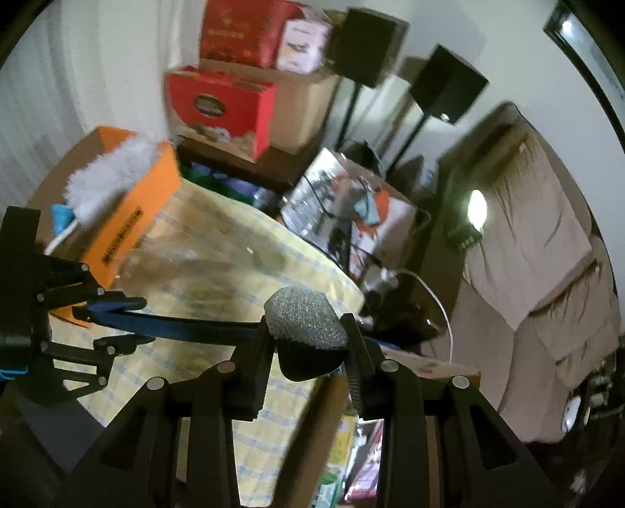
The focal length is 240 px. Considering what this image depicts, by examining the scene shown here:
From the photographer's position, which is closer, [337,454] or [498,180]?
[337,454]

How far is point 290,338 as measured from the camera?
0.337ft

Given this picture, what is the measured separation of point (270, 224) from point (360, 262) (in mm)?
328

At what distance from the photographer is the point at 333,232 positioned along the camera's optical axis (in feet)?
2.010

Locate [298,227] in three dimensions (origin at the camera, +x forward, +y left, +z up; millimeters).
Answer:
(558, 20, 74)

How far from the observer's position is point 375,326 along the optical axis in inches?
21.29

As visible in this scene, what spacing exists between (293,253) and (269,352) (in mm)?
281

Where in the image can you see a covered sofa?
(547, 250)

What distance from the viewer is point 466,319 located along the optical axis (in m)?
0.635

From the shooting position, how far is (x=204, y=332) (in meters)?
0.154

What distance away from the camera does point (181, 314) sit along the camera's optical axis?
29.5 centimetres

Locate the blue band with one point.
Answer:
[187, 324]

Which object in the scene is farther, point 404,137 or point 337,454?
point 404,137

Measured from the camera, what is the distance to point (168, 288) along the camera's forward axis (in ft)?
0.999

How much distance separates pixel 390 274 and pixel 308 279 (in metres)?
0.267

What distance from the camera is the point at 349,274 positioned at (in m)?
0.618

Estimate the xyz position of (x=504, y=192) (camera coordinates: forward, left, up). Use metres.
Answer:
(0.522, -0.596, 0.204)

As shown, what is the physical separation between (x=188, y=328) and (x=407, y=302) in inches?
16.70
